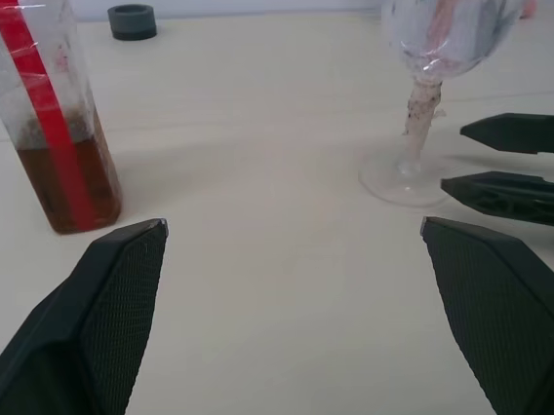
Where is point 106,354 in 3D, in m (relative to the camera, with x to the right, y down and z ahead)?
(-0.029, 0.025, 0.064)

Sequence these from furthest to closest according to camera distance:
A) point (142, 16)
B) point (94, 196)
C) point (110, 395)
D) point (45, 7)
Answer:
point (142, 16)
point (94, 196)
point (45, 7)
point (110, 395)

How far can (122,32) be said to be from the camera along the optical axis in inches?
20.69

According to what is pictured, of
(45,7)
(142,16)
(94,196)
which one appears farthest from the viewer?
(142,16)

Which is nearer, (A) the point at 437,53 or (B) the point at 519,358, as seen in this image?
(B) the point at 519,358

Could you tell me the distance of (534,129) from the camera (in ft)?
0.842

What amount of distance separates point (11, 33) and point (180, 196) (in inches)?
5.32

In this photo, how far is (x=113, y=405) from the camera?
0.067 m

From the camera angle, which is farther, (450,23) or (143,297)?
(450,23)

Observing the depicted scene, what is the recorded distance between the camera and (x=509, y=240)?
0.077 meters

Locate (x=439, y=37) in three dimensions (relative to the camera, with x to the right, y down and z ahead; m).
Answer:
(0.088, -0.092, 0.207)

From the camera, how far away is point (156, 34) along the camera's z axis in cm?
55.3

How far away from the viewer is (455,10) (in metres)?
0.195

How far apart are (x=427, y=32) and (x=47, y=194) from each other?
23.2cm

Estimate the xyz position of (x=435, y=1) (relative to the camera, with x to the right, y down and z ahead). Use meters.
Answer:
(0.082, -0.106, 0.196)

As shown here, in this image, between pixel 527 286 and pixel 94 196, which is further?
pixel 94 196

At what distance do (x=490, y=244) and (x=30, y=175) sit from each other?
0.225 m

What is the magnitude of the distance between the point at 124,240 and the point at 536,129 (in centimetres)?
27.7

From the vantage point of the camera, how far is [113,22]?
0.530 m

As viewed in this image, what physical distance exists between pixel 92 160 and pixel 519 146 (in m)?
0.279

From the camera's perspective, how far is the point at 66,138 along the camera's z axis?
0.202 metres

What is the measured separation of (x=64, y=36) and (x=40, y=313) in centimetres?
16.0

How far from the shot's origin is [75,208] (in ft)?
0.748
